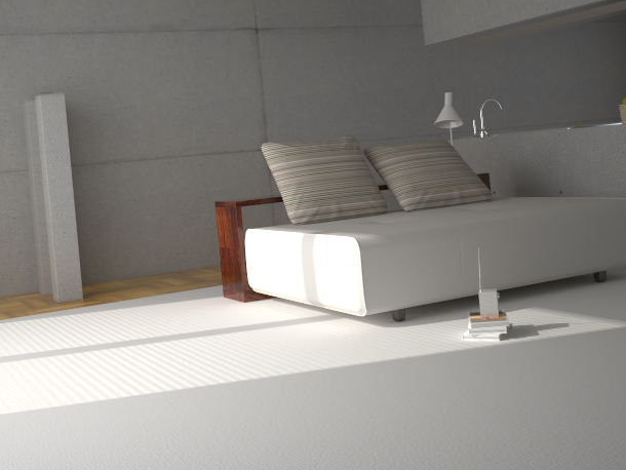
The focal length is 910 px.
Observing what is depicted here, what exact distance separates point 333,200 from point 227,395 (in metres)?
2.63

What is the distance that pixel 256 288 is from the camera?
20.9 ft

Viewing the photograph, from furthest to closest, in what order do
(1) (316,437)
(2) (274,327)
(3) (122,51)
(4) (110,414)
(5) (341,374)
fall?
(3) (122,51) > (2) (274,327) > (5) (341,374) > (4) (110,414) > (1) (316,437)

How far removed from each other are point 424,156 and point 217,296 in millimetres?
1891

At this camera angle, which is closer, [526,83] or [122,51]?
[122,51]

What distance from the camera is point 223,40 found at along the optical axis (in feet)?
29.0

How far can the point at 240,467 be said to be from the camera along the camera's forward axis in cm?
306

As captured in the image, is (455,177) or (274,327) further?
(455,177)

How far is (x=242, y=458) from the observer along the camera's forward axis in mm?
3151

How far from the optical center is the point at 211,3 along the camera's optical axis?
878cm

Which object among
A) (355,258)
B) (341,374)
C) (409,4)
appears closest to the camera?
(341,374)

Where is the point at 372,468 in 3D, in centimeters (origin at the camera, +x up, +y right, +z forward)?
(-73, 19, 294)

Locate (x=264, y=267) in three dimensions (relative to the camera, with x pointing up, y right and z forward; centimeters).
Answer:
(-21, -33, 615)

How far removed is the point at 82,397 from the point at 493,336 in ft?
6.53

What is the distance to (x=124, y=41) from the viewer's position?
8396mm

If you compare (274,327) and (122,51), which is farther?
(122,51)

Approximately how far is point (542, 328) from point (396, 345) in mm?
764

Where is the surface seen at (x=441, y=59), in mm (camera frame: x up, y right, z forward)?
(1970, 1443, 10060)

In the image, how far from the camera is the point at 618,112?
37.1 ft

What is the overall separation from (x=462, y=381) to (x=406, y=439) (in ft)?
2.49

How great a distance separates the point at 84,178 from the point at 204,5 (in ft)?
6.78

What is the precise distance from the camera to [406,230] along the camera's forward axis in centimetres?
525

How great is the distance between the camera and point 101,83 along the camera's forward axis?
8311 millimetres
